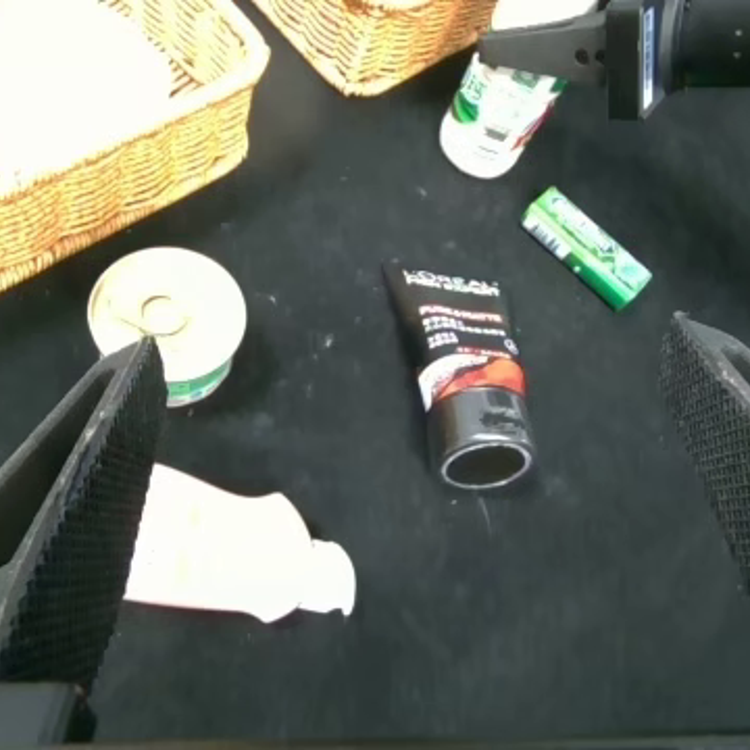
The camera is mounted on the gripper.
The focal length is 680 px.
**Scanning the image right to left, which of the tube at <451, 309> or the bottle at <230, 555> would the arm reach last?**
The bottle

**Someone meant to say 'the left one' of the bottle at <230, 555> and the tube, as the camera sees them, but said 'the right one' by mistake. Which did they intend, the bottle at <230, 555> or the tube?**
The bottle

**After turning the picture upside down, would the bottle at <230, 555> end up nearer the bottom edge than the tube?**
No

